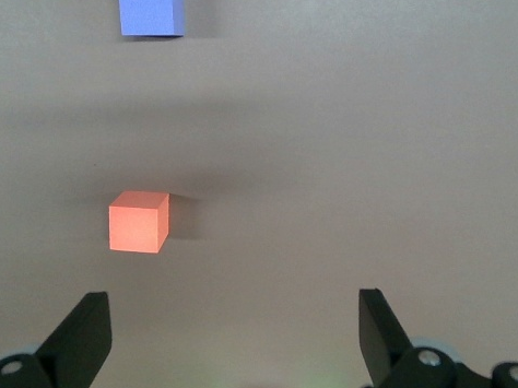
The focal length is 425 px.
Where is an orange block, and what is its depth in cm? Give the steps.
Position in the image: (139, 223)
Opposite edges: (139, 191), (139, 252)
Apparent size = 252 - 191 = 61 px
True size ≈ 8.0 cm
Distance = focal length · true size / apparent size = 425 · 8.0 / 61 = 55.7 cm
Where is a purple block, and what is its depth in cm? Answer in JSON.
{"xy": [149, 6], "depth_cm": 46.2}
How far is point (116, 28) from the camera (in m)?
0.530
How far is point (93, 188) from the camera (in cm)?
58.5
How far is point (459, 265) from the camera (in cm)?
60.2
